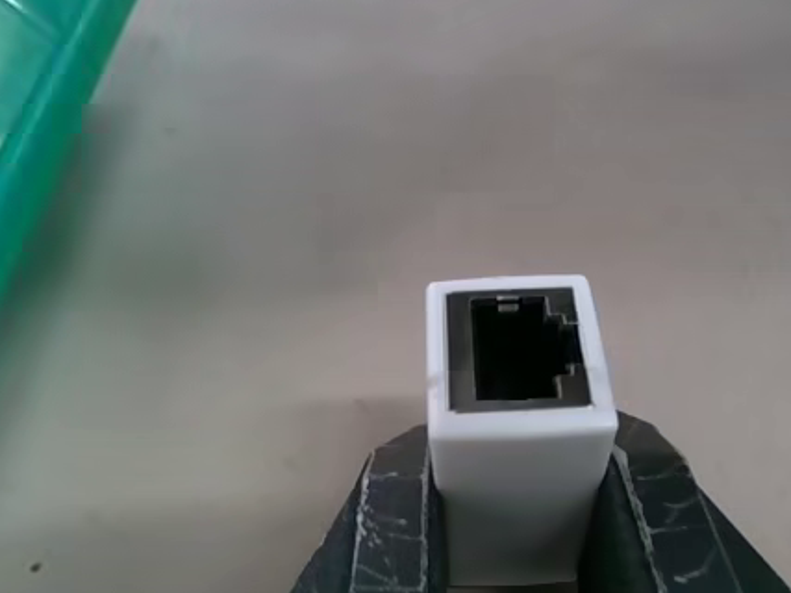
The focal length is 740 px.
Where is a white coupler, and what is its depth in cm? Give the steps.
Pixel: (515, 403)
Edge pixels: (430, 436), (615, 423)
Span in the image = √((615 − 430)² + (436 − 423)²) = 185 px
Real span ≈ 1.8 cm
Depth = focal length × real span ÷ span in the image = 740 × 1.8 ÷ 185 = 7.2 cm
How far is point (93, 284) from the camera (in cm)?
12.8
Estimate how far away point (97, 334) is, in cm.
12.1
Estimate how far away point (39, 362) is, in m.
0.12
